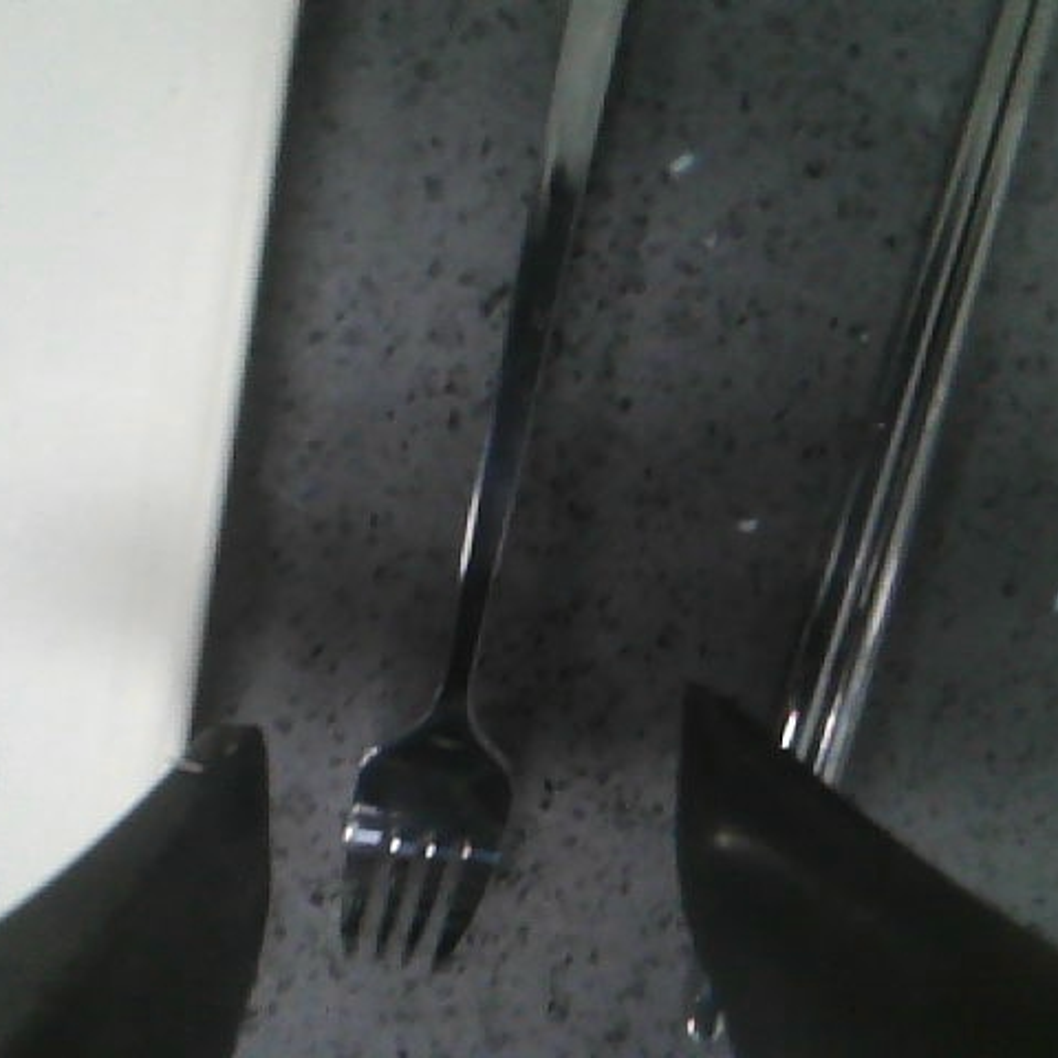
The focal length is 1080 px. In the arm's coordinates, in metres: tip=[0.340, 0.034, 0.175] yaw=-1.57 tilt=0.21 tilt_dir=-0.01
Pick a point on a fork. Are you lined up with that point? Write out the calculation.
Fork: pixel (430, 805)
Where the gripper would land: (483, 655)
Error right in the picture: about -0.009 m
Error up in the picture: about -0.023 m
Picture right, in the arm's axes = (cos(yaw), sin(yaw)) = (cos(-1.57), sin(-1.57)) = (0.001, -1.000)
Picture up, in the arm's axes = (-sin(yaw), cos(yaw)) = (1.000, 0.001)
Move = error right * picture right + error up * picture up = -0.009 * (0.001, -1.000) + (-0.023) * (1.000, 0.001) = (-0.023, 0.009) m
New position = tip + move = (0.340, 0.034) + (-0.023, 0.009) = (0.317, 0.043) m
Length of the move = sqrt((-0.023)^2 + 0.009^2) = 0.025 m
Lined up (within 0.02 m)? 0.025 >= 0.02, so no
